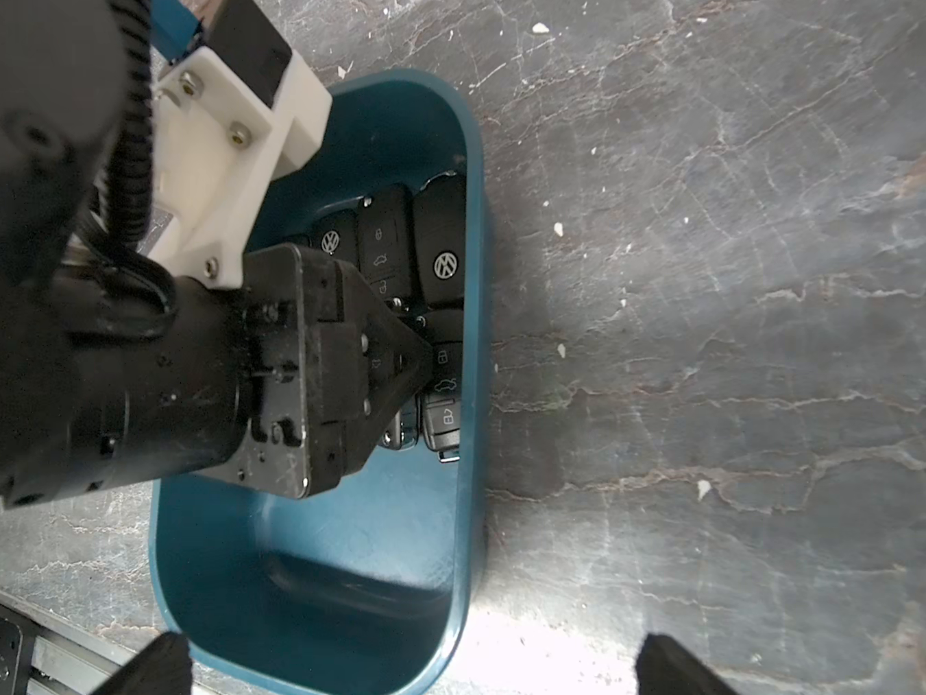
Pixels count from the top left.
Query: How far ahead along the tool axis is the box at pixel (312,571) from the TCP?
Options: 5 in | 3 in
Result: 5 in
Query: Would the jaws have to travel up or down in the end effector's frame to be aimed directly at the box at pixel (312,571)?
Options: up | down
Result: down
